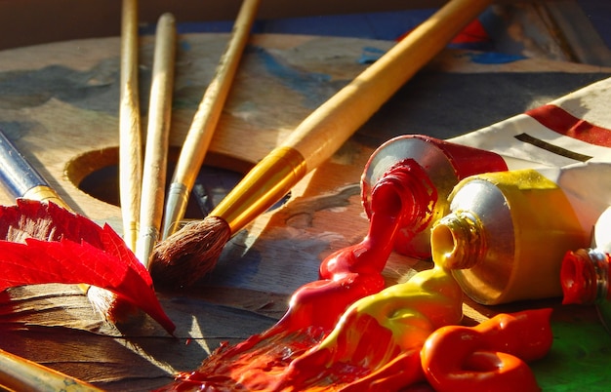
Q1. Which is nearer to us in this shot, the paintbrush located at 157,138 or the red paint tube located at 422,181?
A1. the red paint tube

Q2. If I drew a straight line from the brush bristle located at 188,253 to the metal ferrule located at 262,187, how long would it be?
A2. 51 mm

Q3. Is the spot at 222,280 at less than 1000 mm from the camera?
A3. yes

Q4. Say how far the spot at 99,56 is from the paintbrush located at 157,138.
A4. 121 mm

